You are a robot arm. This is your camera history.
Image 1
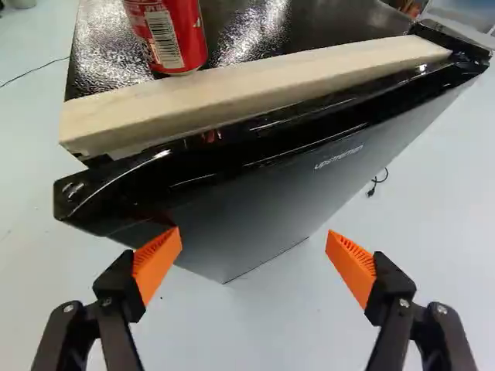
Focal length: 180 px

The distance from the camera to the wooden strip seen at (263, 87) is 16.6 cm.
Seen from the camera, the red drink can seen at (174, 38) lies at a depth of 14.4 cm.
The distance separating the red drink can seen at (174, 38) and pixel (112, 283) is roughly 18.2 cm.
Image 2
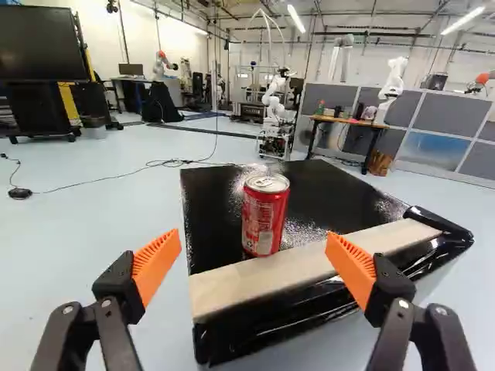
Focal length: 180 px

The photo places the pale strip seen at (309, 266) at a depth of 24.4 cm.
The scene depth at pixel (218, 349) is 17.8 cm.
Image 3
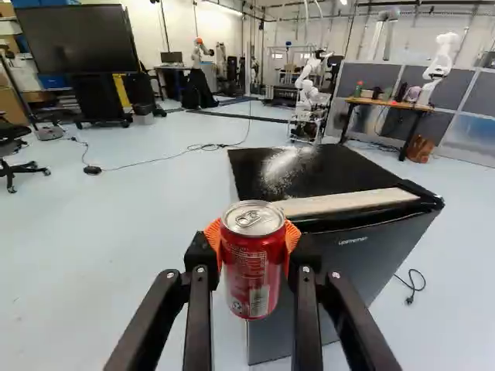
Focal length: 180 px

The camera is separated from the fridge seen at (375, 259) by 48.1 cm.
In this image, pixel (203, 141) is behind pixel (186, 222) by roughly 157.2 cm.
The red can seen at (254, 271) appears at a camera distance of 14.9 cm.
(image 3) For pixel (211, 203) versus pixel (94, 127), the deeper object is pixel (94, 127).
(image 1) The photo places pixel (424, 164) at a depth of 120.0 cm.
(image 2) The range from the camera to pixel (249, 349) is 18.4 cm.
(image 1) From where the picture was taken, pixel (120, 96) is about 15.3 cm away.
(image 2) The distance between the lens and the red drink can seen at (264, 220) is 22.2 cm.
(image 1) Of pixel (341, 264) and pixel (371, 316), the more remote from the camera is pixel (341, 264).
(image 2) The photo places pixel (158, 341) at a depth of 77.0 cm.
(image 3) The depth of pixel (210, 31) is 625.9 cm.
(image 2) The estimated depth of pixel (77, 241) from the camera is 120.3 cm.
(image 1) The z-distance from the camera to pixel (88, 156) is 14.3 cm.
